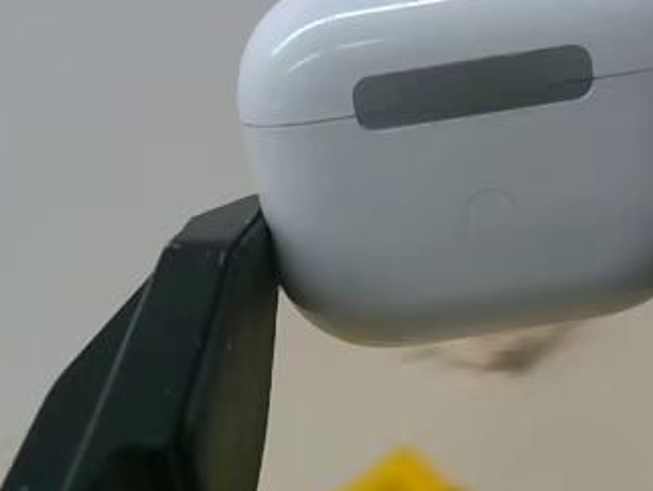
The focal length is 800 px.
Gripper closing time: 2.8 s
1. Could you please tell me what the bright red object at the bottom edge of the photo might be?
The bright object at the bottom edge is actually yellow, not red, and only a blurry part of it is visible.
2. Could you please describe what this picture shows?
A glossy white rounded case with a grey hinge strip is seen up close beside a dark gripper finger, against a pale, blurry background.
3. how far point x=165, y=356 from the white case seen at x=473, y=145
3.7 centimeters
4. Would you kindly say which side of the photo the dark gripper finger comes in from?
The lower left
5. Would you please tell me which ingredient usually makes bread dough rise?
Yeast
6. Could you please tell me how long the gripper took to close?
2.8 s
